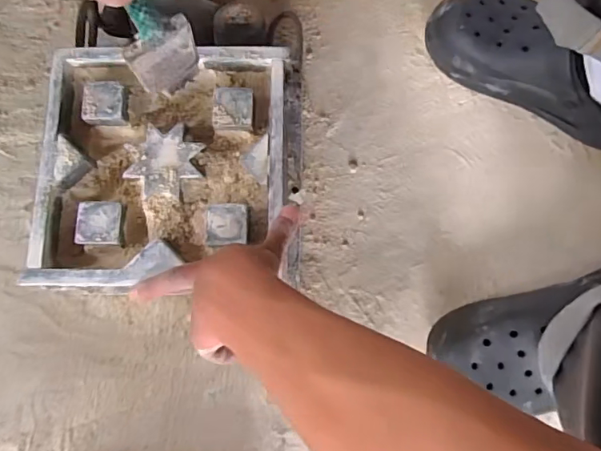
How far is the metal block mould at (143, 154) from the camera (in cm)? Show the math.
Endpoints: (38, 168), (301, 168)
True size ≈ 25.1 cm
Size in the image = 301 − 38 = 263 px
Focal length ≈ 490 px
Depth = focal length × true size ÷ size in the image = 490 × 25.1 ÷ 263 = 46.8 cm
